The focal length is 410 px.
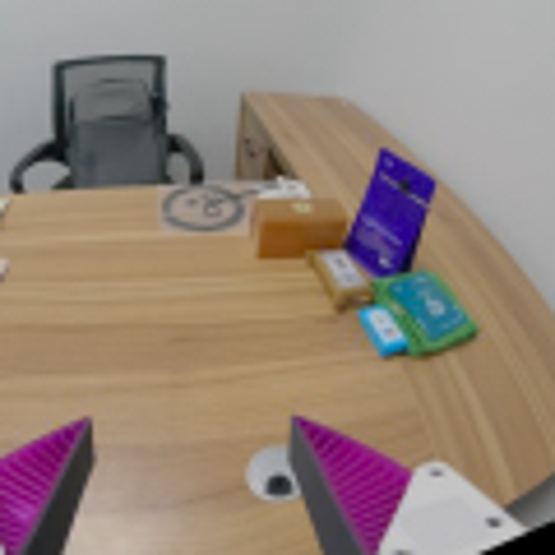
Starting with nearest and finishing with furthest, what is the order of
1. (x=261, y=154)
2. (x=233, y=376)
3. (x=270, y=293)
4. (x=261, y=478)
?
(x=261, y=478) → (x=233, y=376) → (x=270, y=293) → (x=261, y=154)

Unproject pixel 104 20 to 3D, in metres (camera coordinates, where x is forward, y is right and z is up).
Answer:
(1.343, -0.676, 1.098)

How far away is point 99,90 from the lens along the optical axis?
1164 millimetres

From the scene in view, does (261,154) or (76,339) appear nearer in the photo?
(76,339)

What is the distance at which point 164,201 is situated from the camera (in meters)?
0.769

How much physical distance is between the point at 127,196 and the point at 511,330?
0.788 m

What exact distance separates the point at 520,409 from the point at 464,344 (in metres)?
0.150

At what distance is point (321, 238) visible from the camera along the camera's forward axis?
0.681 metres

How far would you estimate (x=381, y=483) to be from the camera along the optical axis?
11.0cm

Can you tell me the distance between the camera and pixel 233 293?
0.606 metres

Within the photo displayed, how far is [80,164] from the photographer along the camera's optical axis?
3.856 ft

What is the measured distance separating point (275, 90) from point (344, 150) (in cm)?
83.0

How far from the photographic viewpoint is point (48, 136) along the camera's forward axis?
1.603 m

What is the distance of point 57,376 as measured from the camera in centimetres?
43.6

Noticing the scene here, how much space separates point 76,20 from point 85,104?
22.02 inches

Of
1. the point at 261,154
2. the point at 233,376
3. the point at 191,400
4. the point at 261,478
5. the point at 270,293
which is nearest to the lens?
the point at 261,478

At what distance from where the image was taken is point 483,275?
757 mm

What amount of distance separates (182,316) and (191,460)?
0.703 feet

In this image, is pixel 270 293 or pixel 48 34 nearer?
pixel 270 293

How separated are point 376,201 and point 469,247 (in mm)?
311

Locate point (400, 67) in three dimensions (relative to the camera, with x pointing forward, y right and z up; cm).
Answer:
(118.9, 44.7, 69.2)

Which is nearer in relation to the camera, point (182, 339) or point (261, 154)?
point (182, 339)

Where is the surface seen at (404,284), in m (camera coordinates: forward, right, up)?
(0.635, 0.208, -0.011)
